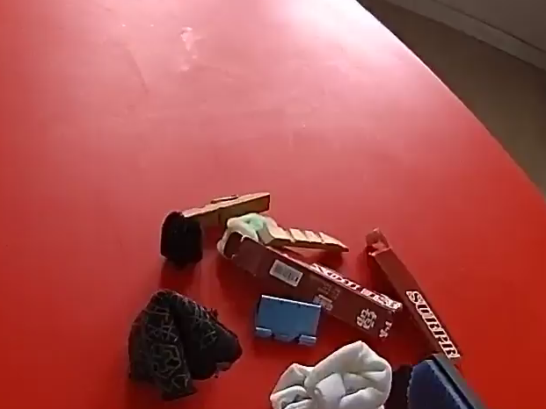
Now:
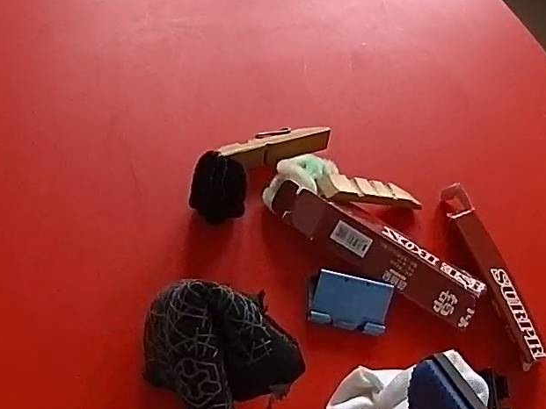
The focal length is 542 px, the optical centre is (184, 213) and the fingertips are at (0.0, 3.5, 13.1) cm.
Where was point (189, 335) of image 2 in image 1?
[157, 326]
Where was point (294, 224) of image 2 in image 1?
[240, 264]
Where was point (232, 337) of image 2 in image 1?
[188, 331]
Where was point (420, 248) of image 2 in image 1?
[344, 278]
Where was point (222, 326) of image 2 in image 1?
[181, 323]
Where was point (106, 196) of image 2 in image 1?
[98, 251]
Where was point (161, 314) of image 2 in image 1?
[138, 323]
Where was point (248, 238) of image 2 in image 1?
[206, 278]
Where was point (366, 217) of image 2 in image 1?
[298, 257]
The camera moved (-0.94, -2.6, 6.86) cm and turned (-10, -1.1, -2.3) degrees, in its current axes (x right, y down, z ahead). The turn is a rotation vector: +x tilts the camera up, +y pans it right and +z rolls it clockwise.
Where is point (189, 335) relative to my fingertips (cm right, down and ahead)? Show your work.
Same point in image 1: (157, 326)
Lens distortion: small
Without the rotation = (157, 326) rotated by (10, 1.1, 2.3) degrees = (165, 229)
Shift in y = 229 - 335 = -106 px
Pixels from centre = 229 - 213 = 16 px
Depth = (focal length * move down - pixels from centre * move ahead) / shift = (542 * (-2.6) - 16 * 6.86) / (-106) = (-1409.2 - 109.76) / (-106) = -1518.96 / (-106) = 14.3 cm
Right of the camera = (x - centre x) * depth / focal length = (189 - 184) * 14.3 / 542 = 0.1 cm
Down from the camera = (y - centre y) * depth / focal length = (335 - 213) * 14.3 / 542 = 3.2 cm
Offset = (right, down, depth) - fingertips = (0.1, 3.2, 14.3) - (0.0, 3.5, 13.1) = (0.1, -0.3, 1.2) cm
Would closing now pinch that exact spot? maybe
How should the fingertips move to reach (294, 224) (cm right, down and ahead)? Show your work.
Same point in image 1: (240, 264)
Lens distortion: small
Without the rotation = (240, 264) rotated by (10, 1.1, 2.3) degrees = (250, 172)
Shift in y = 172 - 224 = -52 px
Pixels from centre = 172 - 213 = -41 px
Depth = (focal length * move down - pixels from centre * move ahead) / shift = (542 * (-2.6) - (-41) * 6.86) / (-52) = (-1409.2 - (-281.26)) / (-52) = -1127.94 / (-52) = 21.7 cm
Right of the camera = (x - centre x) * depth / focal length = (294 - 184) * 21.7 / 542 = 4.4 cm
Down from the camera = (y - centre y) * depth / focal length = (224 - 213) * 21.7 / 542 = 0.4 cm
Offset = (right, down, depth) - fingertips = (4.4, 0.4, 21.7) - (0.0, 3.5, 13.1) = (4.4, -3.1, 8.6) cm
Would closing now pinch that exact spot? no
